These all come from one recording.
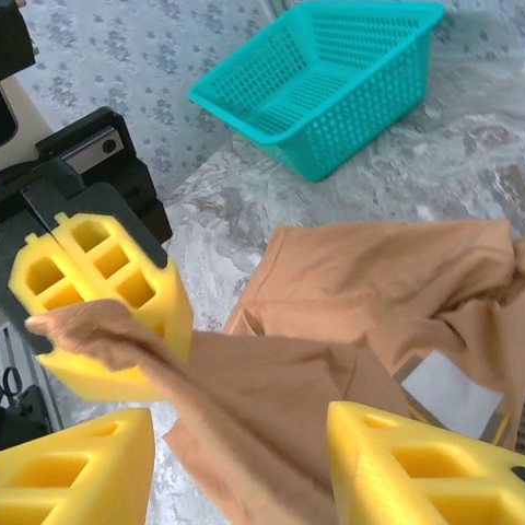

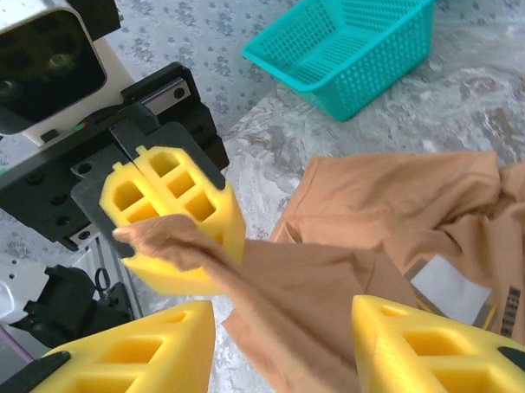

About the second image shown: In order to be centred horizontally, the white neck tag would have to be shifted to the left.
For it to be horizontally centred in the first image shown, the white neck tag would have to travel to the left.
